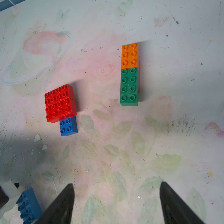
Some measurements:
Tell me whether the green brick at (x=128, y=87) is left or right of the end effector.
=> Right.
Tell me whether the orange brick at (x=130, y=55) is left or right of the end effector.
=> Right.
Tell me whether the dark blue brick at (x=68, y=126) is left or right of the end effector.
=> Left.
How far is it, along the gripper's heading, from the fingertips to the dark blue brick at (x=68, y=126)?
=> 175 millimetres.
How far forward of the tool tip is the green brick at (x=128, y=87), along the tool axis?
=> 167 millimetres.
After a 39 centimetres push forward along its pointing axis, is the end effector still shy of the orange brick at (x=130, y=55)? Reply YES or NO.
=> NO.
